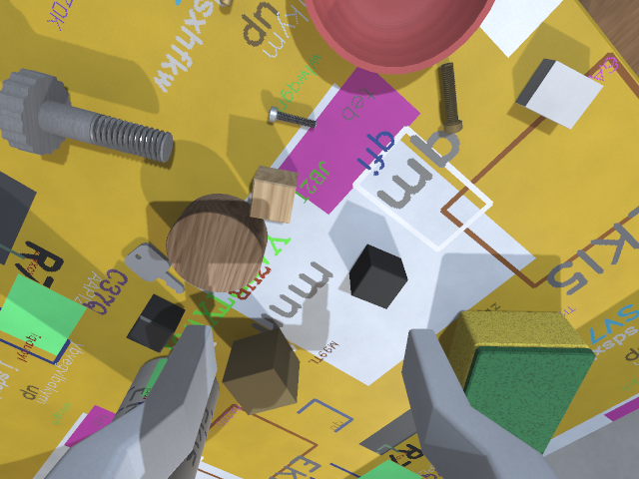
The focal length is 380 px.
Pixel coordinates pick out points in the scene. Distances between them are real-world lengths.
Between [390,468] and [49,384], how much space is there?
317mm

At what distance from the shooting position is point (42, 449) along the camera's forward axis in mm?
359

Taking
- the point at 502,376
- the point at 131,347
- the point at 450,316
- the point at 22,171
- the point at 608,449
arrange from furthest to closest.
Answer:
the point at 608,449
the point at 131,347
the point at 450,316
the point at 502,376
the point at 22,171

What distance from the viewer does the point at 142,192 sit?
22.3 cm

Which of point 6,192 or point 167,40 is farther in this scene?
point 6,192

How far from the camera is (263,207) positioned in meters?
0.20

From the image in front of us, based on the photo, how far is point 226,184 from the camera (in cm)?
22.0

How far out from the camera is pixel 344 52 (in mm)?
162

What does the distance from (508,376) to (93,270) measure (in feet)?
0.93

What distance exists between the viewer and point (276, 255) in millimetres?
245

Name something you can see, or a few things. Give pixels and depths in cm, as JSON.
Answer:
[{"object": "bolt", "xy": [290, 118], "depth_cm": 19.5}, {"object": "block", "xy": [273, 194], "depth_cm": 19.9}, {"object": "key", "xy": [152, 265], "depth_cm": 24.6}, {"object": "cylinder", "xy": [217, 243], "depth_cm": 21.1}]

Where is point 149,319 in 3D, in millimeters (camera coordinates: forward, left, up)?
(243, 110, -52)

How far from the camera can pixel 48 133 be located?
186 millimetres

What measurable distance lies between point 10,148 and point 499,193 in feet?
0.92

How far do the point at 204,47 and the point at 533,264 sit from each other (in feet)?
0.77

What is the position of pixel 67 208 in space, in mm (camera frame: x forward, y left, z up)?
(229, 154, 19)

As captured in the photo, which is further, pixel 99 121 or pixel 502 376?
pixel 502 376

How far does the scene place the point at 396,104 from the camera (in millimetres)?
196
